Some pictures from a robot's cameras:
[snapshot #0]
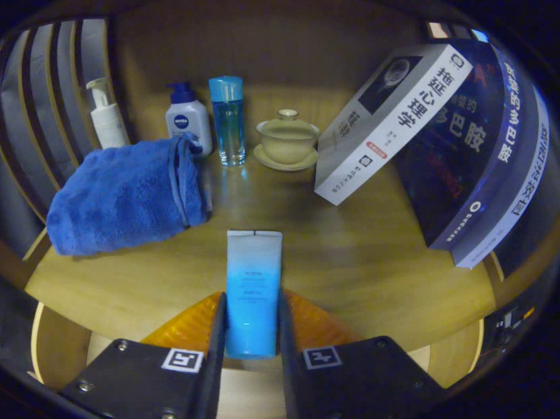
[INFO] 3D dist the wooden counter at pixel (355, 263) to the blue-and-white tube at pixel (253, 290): 0.098m
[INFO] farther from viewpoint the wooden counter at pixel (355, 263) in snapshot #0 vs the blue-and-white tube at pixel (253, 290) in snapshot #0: the wooden counter
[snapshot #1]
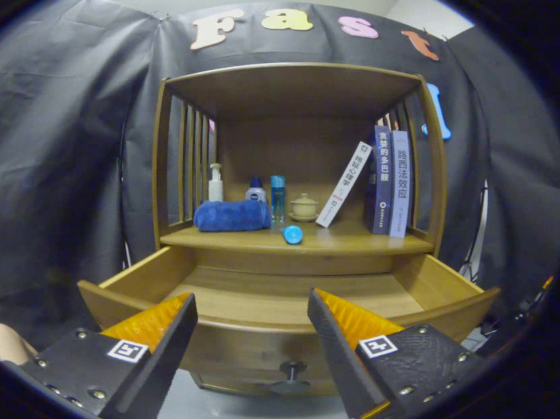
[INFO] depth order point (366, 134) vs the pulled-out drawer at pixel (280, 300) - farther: point (366, 134)
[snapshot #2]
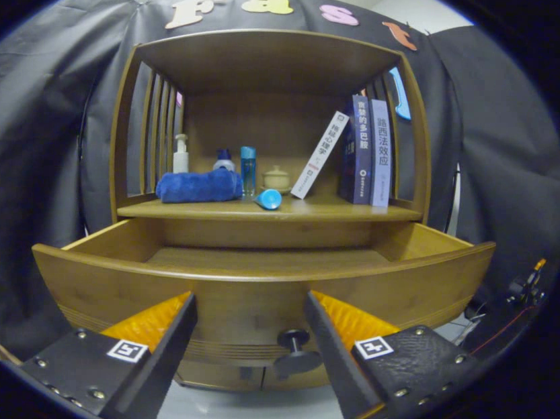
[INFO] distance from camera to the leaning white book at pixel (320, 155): 0.474m
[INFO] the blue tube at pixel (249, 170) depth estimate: 0.556m
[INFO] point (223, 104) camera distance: 0.588m
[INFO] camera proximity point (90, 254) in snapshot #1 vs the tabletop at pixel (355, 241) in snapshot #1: the tabletop at pixel (355, 241) in snapshot #1
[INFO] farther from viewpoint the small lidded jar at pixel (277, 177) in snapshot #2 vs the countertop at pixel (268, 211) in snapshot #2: the small lidded jar
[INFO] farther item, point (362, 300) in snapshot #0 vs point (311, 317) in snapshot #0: point (362, 300) in snapshot #0
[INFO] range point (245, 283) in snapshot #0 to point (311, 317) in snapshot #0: 0.053m
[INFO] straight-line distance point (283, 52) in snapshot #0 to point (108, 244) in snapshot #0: 0.340m
